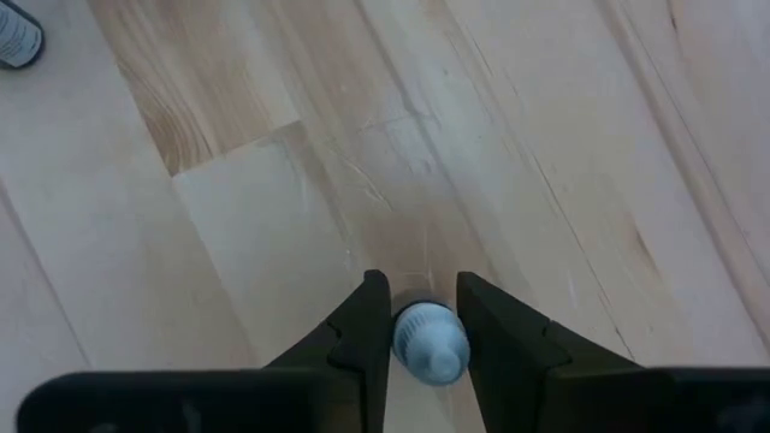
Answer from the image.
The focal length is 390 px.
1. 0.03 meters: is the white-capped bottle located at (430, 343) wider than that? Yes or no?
no
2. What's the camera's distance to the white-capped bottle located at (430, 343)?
around 7.9 centimeters
